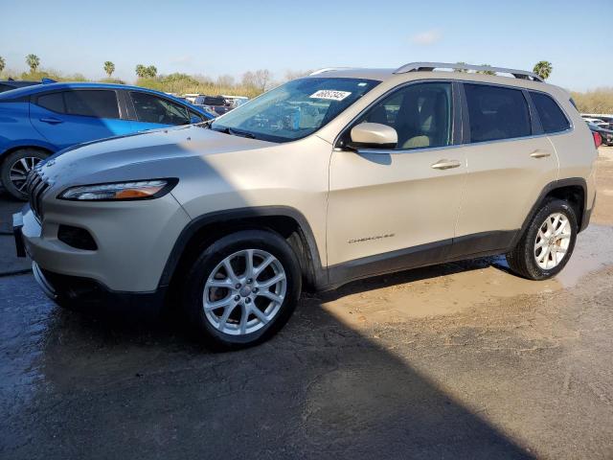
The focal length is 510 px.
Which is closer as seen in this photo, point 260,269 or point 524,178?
point 260,269

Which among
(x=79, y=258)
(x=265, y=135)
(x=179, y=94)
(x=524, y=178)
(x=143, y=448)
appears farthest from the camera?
(x=179, y=94)

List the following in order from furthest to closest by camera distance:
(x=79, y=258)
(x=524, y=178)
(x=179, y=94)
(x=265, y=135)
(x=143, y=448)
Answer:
(x=179, y=94) > (x=524, y=178) > (x=265, y=135) > (x=79, y=258) > (x=143, y=448)

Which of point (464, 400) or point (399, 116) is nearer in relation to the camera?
point (464, 400)

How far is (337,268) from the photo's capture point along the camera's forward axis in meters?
3.46

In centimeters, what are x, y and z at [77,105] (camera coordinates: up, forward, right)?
(166, 684, -308)

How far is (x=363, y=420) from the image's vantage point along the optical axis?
8.63 feet

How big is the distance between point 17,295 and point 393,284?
121 inches

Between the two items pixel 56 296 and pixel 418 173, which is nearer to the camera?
pixel 56 296

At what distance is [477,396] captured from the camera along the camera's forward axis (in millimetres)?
2893

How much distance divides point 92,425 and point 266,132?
2.12 m

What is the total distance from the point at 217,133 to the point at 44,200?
1.28 meters

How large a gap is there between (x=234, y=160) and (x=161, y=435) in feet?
5.04

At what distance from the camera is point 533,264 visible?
15.5 ft

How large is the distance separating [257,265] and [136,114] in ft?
15.6

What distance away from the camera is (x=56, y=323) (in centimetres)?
349

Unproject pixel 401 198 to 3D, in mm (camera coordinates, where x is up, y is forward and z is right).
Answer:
(219, 3584, 669)

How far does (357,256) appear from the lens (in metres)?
3.52

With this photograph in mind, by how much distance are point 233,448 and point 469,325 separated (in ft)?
7.11

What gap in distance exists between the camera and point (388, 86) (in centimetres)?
363

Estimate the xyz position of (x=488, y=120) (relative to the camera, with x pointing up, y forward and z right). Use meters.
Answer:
(0.89, 4.13, 1.47)

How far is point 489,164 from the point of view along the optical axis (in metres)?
4.01

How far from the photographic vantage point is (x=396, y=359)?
325cm
